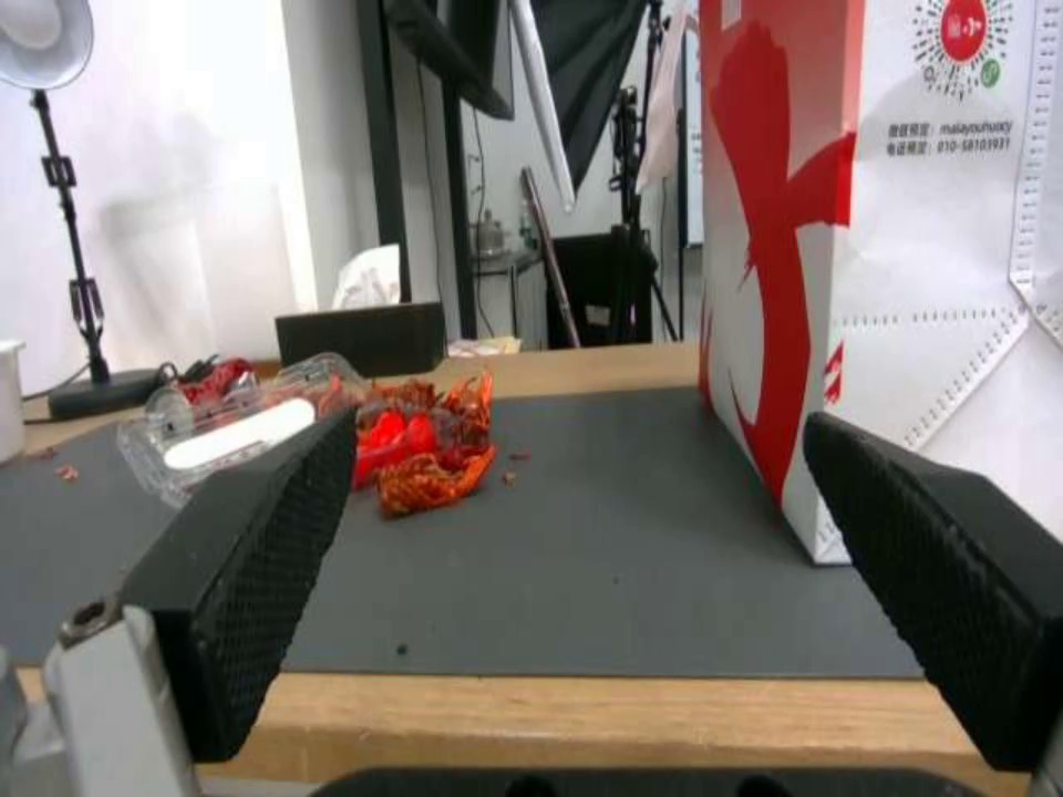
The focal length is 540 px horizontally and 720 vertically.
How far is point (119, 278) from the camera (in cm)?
92.8
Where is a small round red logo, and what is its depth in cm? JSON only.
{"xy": [969, 42], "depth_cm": 23.2}
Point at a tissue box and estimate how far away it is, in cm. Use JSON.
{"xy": [884, 134], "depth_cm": 23.8}
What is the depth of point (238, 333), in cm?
88.6
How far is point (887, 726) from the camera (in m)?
0.186
